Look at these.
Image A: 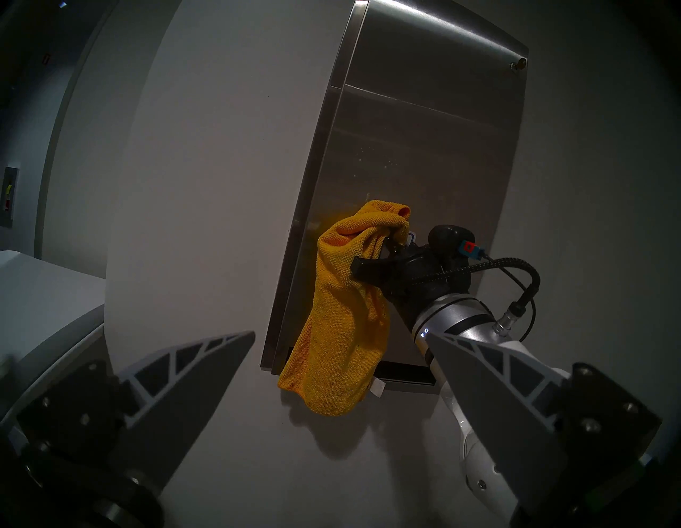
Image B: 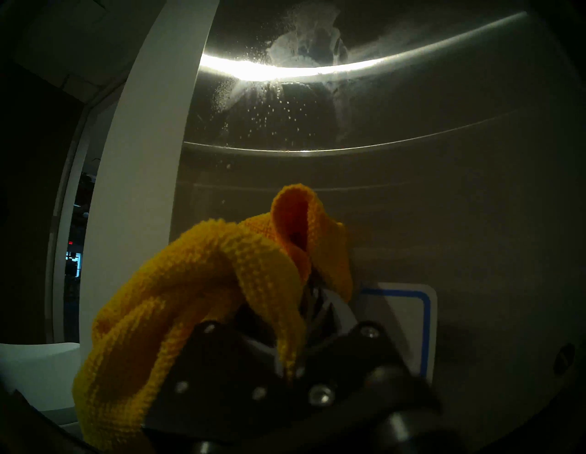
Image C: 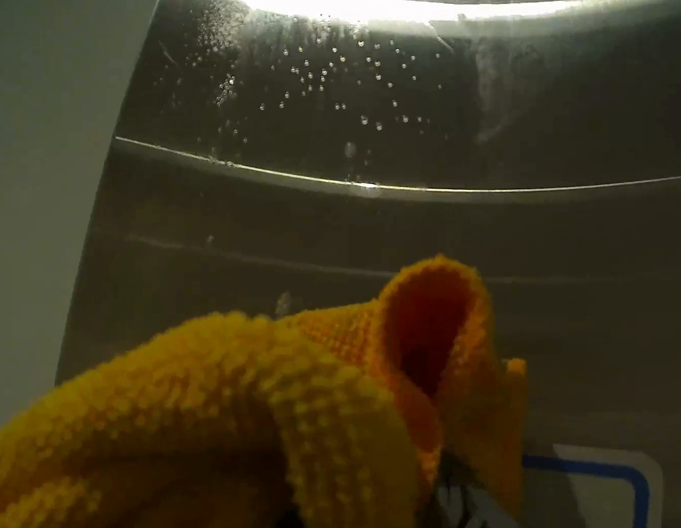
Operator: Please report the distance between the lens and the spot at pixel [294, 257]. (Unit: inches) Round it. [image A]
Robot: Somewhere near 15 inches.
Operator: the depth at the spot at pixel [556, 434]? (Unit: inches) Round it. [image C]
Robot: It's about 4 inches away.
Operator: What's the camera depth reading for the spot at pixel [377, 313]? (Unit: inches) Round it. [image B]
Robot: 4 inches.
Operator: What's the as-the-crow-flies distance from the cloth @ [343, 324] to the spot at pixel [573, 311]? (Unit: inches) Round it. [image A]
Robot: Close to 24 inches.
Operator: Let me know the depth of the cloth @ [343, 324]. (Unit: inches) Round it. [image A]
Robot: 13 inches or so.
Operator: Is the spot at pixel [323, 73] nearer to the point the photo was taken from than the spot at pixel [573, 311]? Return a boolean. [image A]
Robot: True
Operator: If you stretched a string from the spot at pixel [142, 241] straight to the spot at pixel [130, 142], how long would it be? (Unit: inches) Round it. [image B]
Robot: roughly 7 inches
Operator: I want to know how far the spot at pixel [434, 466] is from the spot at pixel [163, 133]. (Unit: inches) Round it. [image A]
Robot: 33 inches or so.
